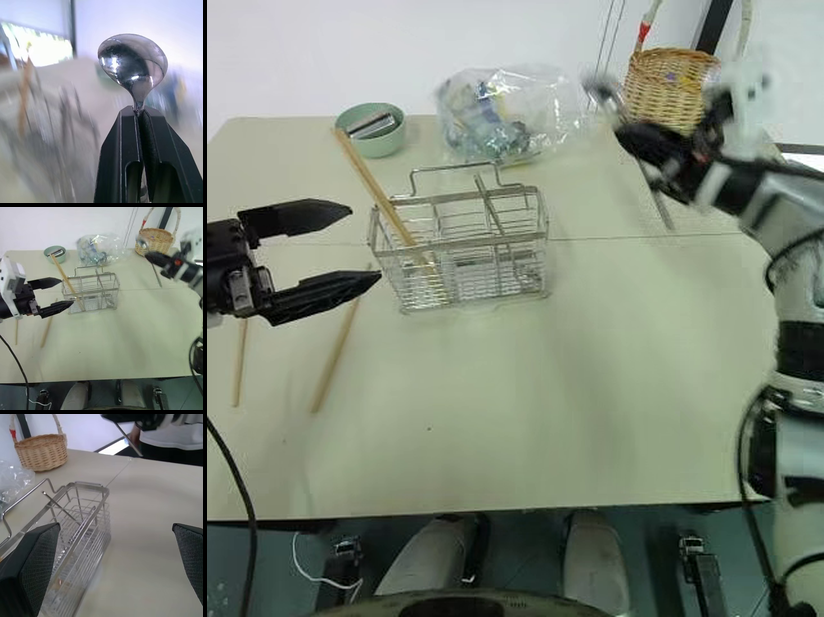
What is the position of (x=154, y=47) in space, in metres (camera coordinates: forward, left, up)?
(0.108, -0.035, 0.036)

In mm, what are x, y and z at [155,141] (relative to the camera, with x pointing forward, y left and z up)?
(64, -21, -16)

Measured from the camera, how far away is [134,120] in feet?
0.246

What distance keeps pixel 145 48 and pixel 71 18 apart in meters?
0.879

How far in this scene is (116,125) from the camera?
0.075 meters

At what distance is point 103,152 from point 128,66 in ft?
0.191

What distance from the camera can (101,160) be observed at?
0.204 feet

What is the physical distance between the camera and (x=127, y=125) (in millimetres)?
72

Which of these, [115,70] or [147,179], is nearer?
[147,179]

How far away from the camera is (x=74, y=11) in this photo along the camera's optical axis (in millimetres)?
840

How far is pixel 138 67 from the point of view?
0.100 metres

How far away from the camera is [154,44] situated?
11.1 centimetres

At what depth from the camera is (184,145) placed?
6.3 cm

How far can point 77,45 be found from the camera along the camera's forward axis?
3.004ft

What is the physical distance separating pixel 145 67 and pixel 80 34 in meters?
0.848

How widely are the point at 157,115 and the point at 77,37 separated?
900mm

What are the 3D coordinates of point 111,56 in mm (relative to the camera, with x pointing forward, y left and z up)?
(108, -6, 29)
